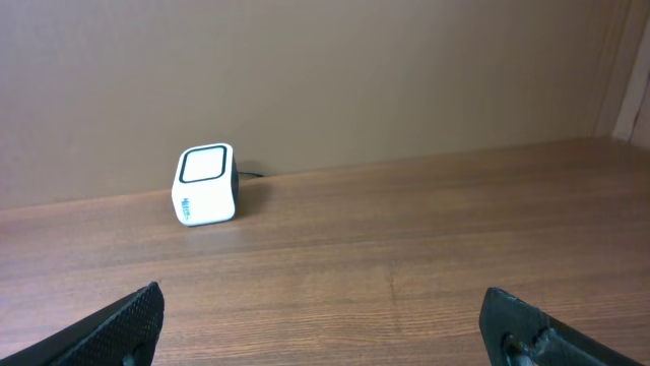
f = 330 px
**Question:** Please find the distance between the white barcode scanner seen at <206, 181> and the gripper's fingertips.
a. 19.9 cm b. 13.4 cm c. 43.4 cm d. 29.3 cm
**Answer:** c

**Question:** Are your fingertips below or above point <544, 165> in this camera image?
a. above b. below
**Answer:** b

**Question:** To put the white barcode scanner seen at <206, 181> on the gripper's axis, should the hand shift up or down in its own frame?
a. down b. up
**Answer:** a

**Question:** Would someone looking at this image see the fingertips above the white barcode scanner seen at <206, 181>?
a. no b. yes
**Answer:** a

